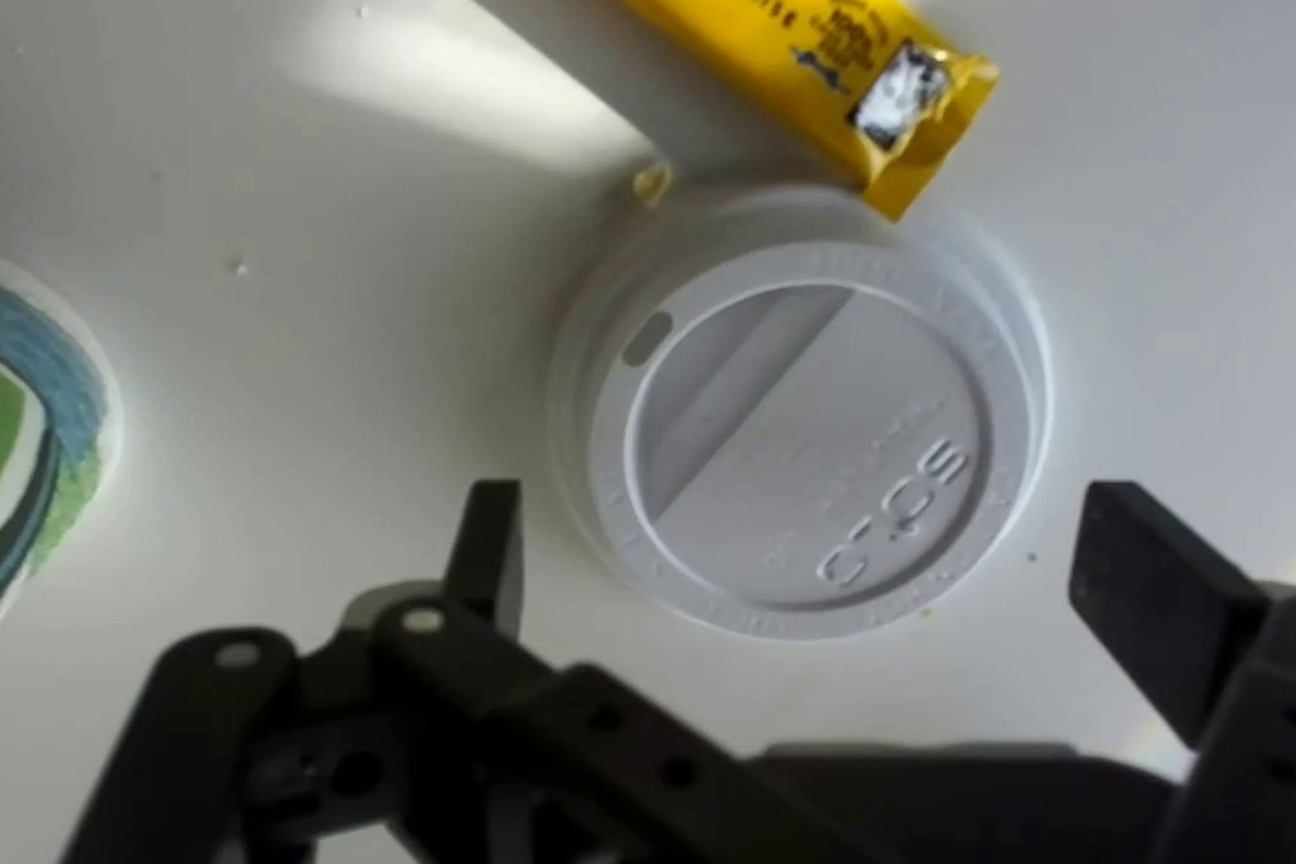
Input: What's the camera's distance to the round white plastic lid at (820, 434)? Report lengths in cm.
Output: about 19.2 cm
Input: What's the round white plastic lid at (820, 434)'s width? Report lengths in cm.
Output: about 9.1 cm
